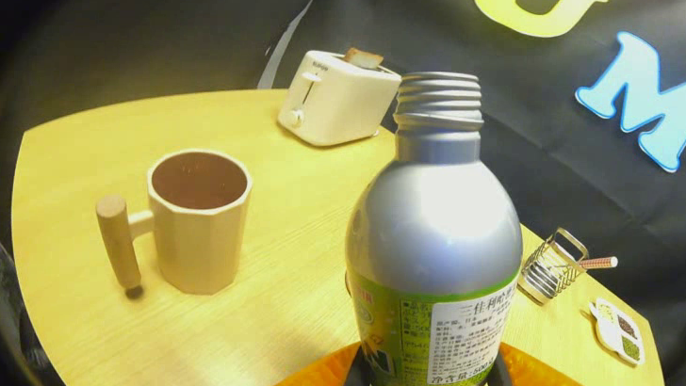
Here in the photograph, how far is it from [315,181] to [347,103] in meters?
0.167

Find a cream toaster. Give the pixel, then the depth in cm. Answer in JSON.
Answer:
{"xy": [336, 96], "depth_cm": 49.1}

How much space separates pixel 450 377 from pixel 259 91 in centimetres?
83.9

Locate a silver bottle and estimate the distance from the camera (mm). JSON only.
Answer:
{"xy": [431, 233], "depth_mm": 77}

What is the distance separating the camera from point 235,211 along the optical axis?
213mm

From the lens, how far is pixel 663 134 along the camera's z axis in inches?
15.53

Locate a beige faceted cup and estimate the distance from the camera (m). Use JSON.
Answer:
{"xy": [200, 218], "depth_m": 0.202}

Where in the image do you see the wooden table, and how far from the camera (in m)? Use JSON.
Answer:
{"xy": [195, 355], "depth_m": 0.204}

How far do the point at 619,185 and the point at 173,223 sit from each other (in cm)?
79.3

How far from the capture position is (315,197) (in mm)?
432

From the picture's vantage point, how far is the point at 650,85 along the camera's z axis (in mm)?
391

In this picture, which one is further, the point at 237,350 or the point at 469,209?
the point at 237,350

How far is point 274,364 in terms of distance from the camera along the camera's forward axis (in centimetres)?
21.4

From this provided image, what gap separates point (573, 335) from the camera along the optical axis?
0.300 meters

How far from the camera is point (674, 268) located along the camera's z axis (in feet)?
1.312

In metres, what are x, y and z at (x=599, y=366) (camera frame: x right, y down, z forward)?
(0.336, 0.275, 0.245)

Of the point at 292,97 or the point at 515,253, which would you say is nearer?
the point at 515,253

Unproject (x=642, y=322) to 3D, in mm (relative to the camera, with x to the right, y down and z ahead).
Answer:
(608, 306, 358)

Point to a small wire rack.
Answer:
(553,265)

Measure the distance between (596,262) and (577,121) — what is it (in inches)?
17.43

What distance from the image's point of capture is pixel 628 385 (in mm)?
208

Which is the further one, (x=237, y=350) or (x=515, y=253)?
(x=237, y=350)
